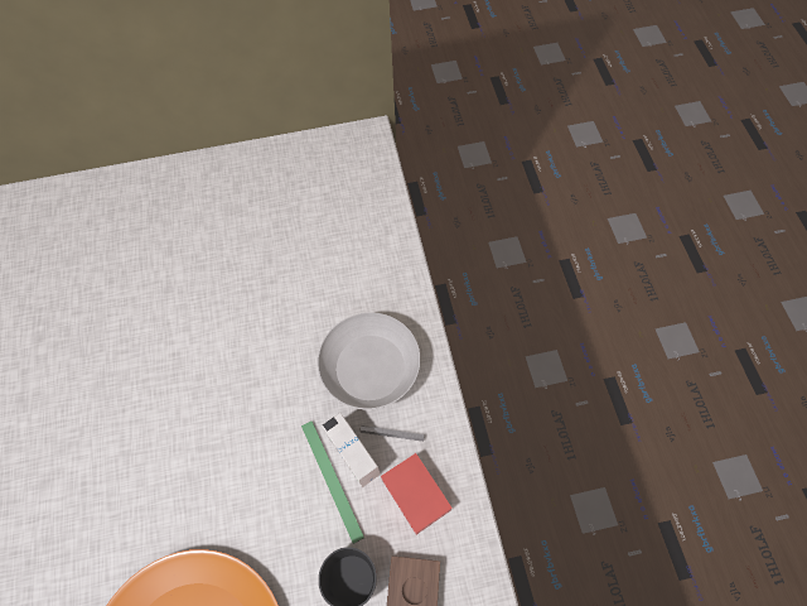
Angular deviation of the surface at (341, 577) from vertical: 90 deg
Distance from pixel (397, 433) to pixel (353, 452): 6.3 centimeters
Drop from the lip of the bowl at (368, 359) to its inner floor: 2.5 centimeters
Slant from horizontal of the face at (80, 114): 90 deg
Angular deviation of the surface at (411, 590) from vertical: 89 deg
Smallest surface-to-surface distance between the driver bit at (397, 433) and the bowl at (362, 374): 2.2 centimeters
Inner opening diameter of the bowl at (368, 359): 10.8 centimeters
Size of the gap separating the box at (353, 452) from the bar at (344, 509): 0.8 centimeters
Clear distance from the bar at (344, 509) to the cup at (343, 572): 0.9 centimeters
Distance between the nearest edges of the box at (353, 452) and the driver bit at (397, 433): 0.7 centimeters
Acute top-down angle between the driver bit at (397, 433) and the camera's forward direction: 79 deg
